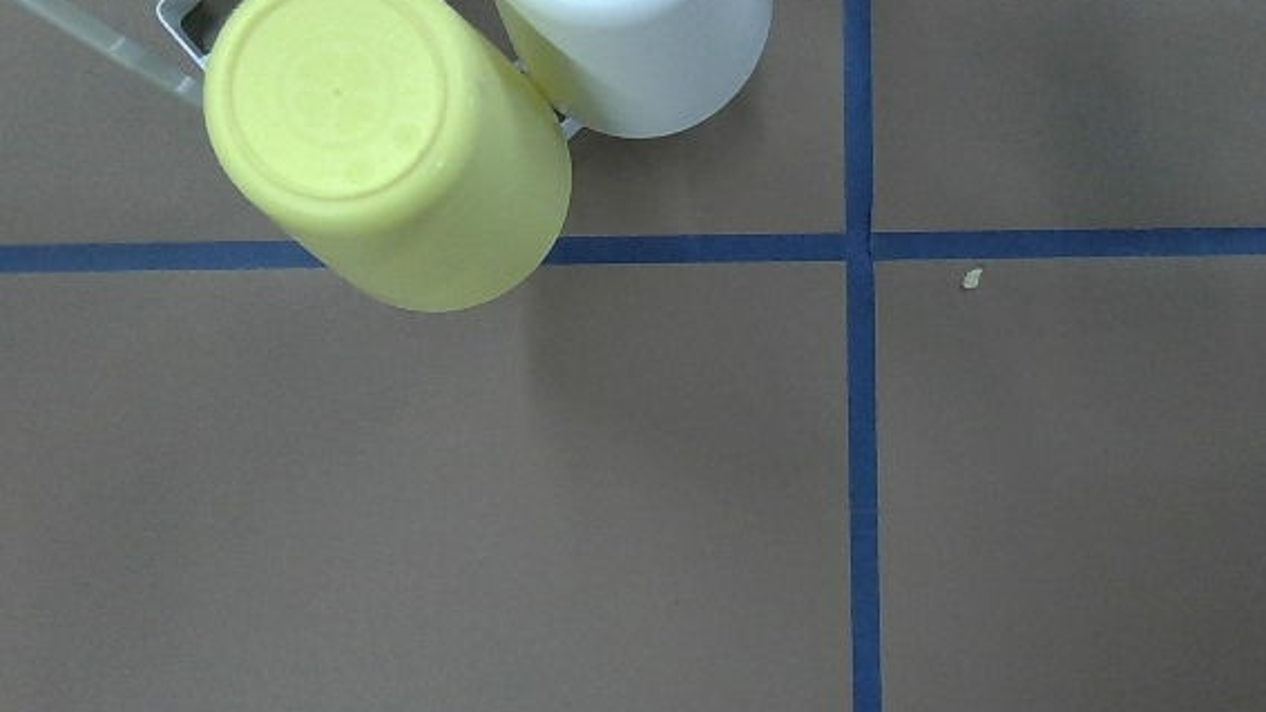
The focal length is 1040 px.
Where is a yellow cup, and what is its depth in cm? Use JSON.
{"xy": [369, 121], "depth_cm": 20.8}
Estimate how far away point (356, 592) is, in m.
0.362
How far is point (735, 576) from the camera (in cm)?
36.1
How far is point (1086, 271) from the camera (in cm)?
36.2
